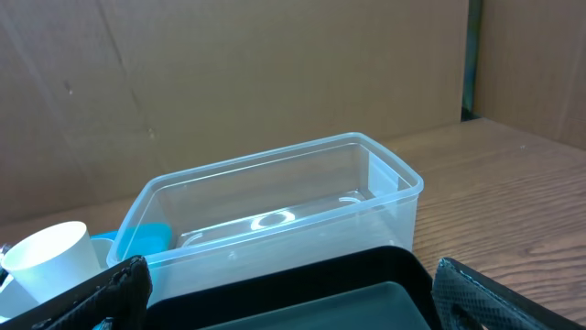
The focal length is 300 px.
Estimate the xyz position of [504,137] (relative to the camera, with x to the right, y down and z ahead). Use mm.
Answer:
(417, -52, 574)

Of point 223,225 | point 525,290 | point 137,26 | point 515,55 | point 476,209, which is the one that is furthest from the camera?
point 515,55

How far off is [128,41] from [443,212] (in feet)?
1.848

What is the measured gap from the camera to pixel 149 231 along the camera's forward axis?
1.197ft

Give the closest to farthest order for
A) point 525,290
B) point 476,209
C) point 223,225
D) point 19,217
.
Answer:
point 525,290, point 476,209, point 223,225, point 19,217

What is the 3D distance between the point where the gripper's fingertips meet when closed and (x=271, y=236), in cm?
18.3

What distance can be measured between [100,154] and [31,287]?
0.329 meters

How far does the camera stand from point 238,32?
52.2cm

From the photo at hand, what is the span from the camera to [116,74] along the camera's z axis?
517 mm

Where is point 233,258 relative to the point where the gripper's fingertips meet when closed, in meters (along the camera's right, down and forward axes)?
(-0.053, 0.056, 0.187)

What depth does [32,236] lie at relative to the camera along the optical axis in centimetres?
33.7

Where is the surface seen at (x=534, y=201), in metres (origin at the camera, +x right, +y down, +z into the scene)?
(0.324, 0.050, 0.390)

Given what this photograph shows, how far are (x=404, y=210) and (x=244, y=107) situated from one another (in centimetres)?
38.1

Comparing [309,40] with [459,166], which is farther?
[309,40]

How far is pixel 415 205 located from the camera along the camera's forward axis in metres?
0.297

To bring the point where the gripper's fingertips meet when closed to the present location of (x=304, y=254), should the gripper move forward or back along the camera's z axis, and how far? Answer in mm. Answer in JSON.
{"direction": "forward", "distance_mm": 203}

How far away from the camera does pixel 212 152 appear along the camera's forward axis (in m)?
0.607

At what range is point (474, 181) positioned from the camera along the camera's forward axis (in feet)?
1.487

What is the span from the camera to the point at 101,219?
0.549 metres

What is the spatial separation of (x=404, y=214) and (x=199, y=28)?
0.445 meters

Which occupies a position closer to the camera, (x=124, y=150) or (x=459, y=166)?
(x=459, y=166)

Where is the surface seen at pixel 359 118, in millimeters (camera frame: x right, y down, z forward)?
(146, -95, 628)

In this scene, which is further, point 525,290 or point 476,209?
point 476,209

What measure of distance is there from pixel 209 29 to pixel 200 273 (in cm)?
41.1

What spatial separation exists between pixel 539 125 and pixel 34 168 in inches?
37.65

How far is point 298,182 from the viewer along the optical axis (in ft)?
1.498

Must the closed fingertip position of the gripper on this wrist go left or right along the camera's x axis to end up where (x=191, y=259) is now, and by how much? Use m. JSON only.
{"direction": "left", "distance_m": 0.090}
